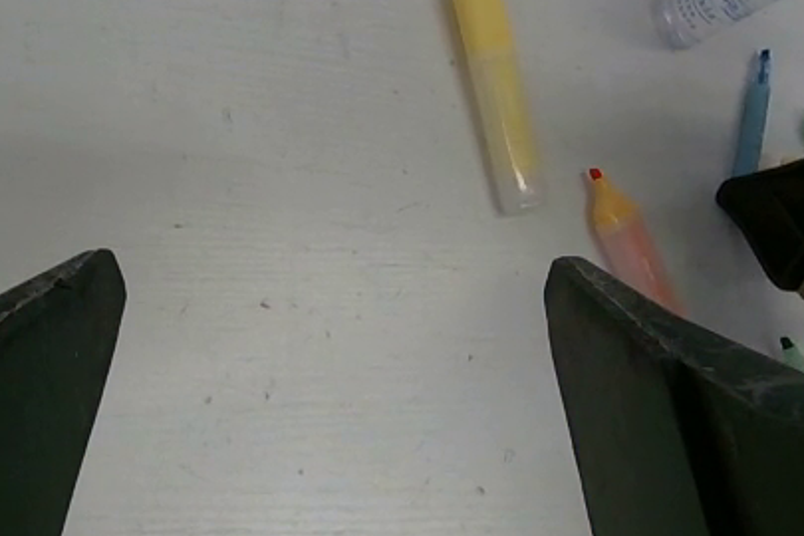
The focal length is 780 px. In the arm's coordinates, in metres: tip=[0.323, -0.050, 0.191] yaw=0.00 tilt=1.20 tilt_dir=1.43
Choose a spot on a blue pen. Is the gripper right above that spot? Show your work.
Blue pen: pixel (759, 88)
Going straight down, the gripper lands at: (193, 344)
Offset right in the image ~ 0.295 m
Offset up in the image ~ 0.147 m
Image right, in the arm's axes = (cos(yaw), sin(yaw)) = (cos(0.00), sin(0.00)) = (1.000, 0.000)
Image up, in the arm's axes = (-sin(yaw), cos(yaw)) = (0.000, 1.000)
Move = offset right * image right + offset up * image up = 0.295 * (1.000, 0.000) + 0.147 * (0.000, 1.000) = (0.295, 0.147) m
Target = tip + move = (0.323, -0.050) + (0.295, 0.147) = (0.618, 0.097) m
Distance to move = sqrt(0.295**2 + 0.147**2) = 0.330 m
Lined up (within 0.02 m)? 0.330 >= 0.02, so no
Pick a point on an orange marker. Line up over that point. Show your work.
Orange marker: pixel (632, 255)
Going straight down, the gripper lands at: (193, 344)
Offset right in the image ~ 0.201 m
Offset up in the image ~ 0.048 m
Image right, in the arm's axes = (cos(yaw), sin(yaw)) = (cos(0.00), sin(0.00)) = (1.000, 0.000)
Image up, in the arm's axes = (-sin(yaw), cos(yaw)) = (0.000, 1.000)
Move = offset right * image right + offset up * image up = 0.201 * (1.000, 0.000) + 0.048 * (0.000, 1.000) = (0.201, 0.048) m
Target = tip + move = (0.323, -0.050) + (0.201, 0.048) = (0.524, -0.002) m
Distance to move = sqrt(0.201**2 + 0.048**2) = 0.207 m
Lined up already (within 0.02 m)? 0.207 >= 0.02, so no
